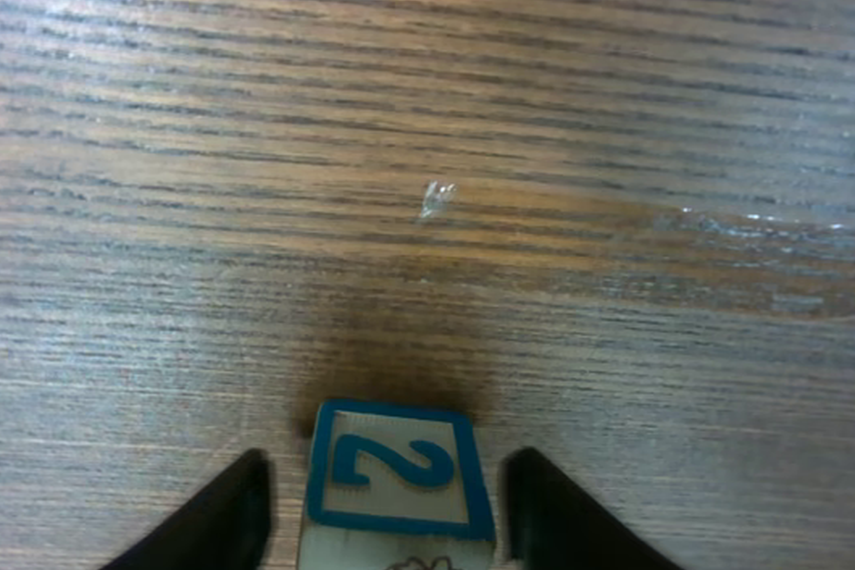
**Do you know how far the fingertips are from the pale wooden cube? Tell me briefly.**
Approximately 1.6 centimeters.

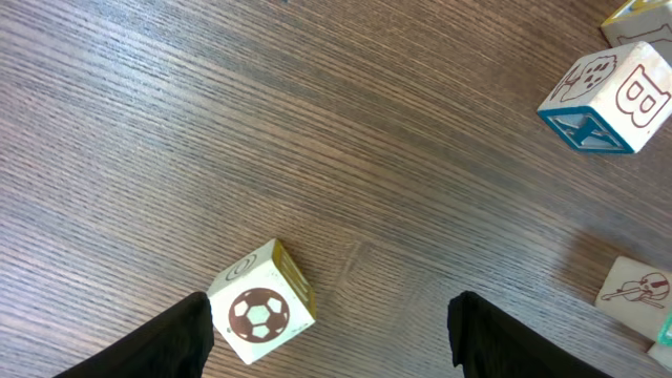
**Do you know how far the fingertips are from the plain pale cube at column 633, row 299? Tell me briefly.**
Approximately 15.5 centimeters.

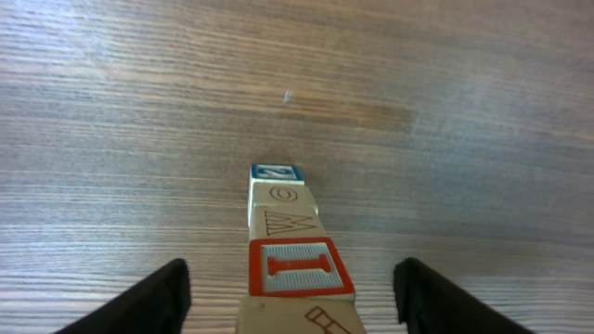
**Do you know how far the fingertips are from the pale wooden cube at column 271, row 314? Tell me briefly.**
Approximately 2.3 centimeters.

